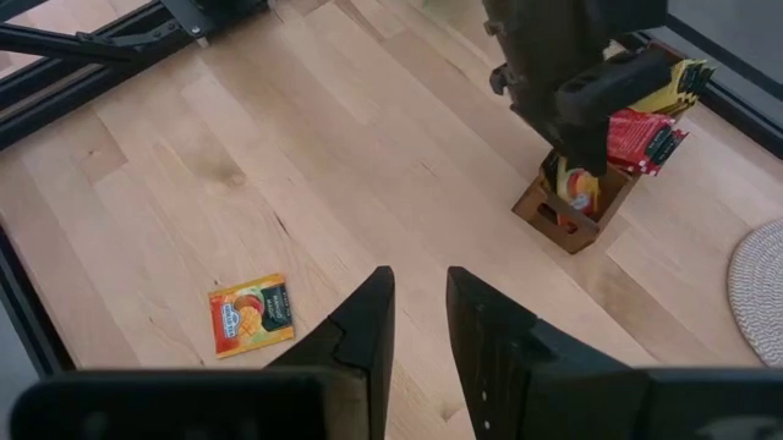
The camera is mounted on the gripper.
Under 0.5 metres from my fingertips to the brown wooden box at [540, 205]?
Yes.

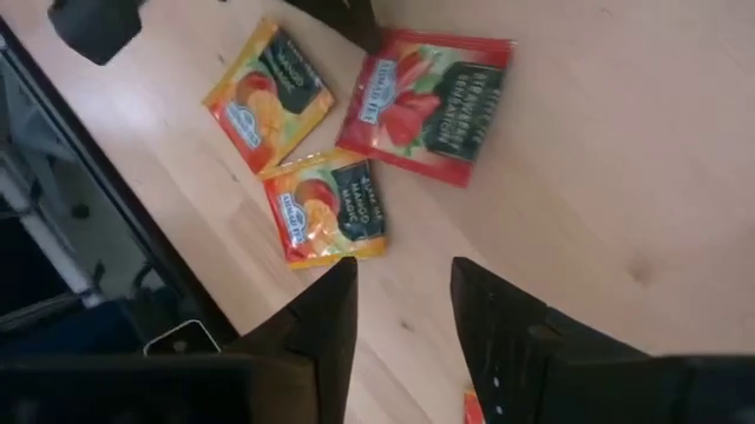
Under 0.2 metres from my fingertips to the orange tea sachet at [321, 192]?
Yes.

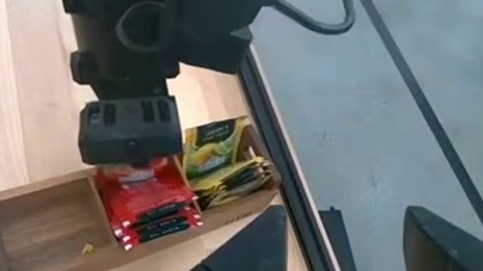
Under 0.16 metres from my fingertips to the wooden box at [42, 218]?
No.

